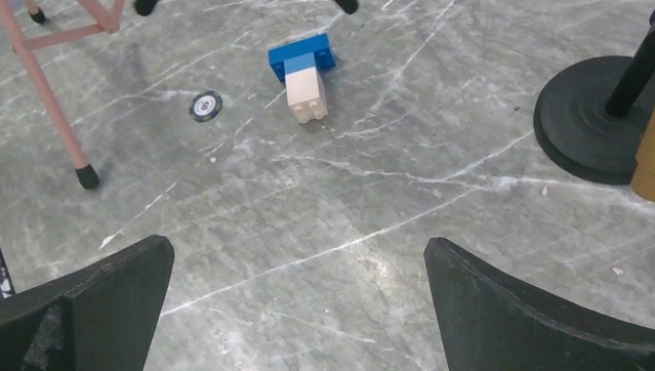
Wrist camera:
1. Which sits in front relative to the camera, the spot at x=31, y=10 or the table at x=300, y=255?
table at x=300, y=255
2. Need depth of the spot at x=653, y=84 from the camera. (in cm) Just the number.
35.7
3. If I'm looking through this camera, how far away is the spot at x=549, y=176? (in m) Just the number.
0.368
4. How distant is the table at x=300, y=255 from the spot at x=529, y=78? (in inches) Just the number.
10.3
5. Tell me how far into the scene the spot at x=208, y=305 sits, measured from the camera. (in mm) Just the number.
397
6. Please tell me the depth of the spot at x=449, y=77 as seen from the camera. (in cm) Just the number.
43.2
